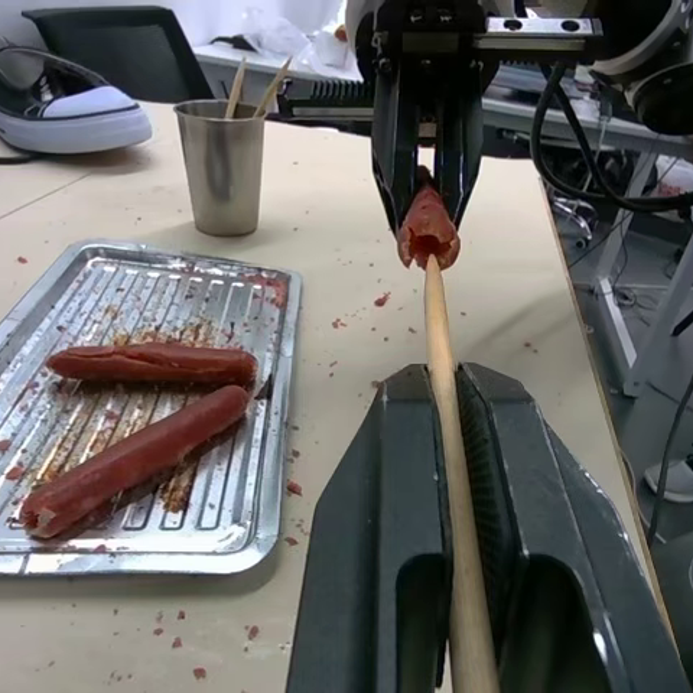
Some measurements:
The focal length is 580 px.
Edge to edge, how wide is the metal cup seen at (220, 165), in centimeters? 5.3 cm.
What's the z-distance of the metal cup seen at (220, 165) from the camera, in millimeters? 407 mm.
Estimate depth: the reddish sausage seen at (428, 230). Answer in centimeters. 15.0 cm.
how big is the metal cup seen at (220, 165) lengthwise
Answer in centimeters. 10.5 cm.
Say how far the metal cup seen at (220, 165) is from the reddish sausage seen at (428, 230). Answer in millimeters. 308 mm.
